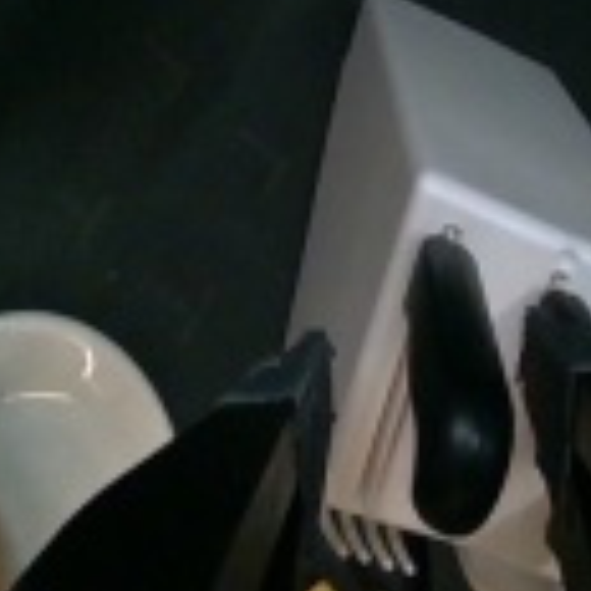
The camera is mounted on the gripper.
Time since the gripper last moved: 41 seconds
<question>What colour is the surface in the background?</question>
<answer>Very dark, almost black</answer>
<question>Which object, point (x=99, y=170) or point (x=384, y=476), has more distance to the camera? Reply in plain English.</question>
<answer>Point (x=99, y=170), by depth.</answer>
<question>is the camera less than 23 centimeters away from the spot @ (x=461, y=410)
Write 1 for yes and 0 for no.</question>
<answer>1</answer>
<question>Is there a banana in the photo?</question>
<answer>No, there isn't</answer>
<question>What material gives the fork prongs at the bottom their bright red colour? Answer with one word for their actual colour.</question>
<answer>Silver</answer>
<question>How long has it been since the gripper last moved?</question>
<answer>It has been 41 seconds since the gripper last moved.</answer>
